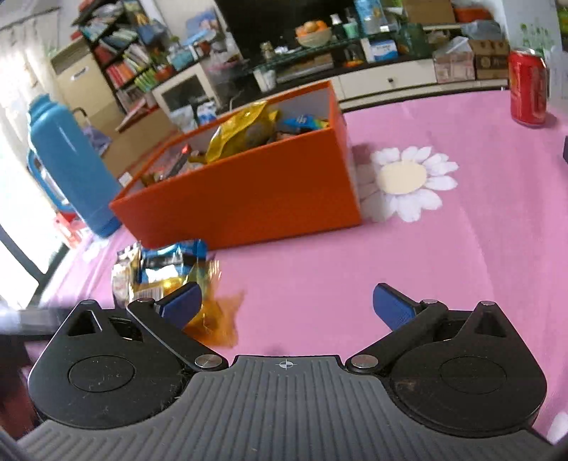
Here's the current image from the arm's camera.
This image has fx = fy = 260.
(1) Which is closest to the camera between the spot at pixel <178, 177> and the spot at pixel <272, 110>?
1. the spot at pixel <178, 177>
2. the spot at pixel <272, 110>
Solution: 1. the spot at pixel <178, 177>
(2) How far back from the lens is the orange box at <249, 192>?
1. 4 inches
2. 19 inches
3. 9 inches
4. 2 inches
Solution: 3. 9 inches
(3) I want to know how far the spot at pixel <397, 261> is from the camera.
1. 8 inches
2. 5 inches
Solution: 1. 8 inches
